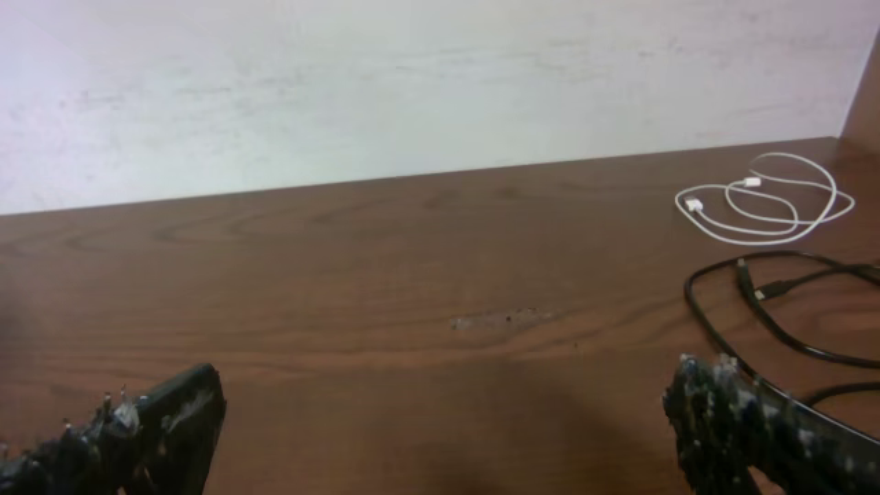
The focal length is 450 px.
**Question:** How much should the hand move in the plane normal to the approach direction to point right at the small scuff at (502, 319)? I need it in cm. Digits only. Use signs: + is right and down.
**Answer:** 5, 13

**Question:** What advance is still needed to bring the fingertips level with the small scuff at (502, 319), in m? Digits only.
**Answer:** 0.23

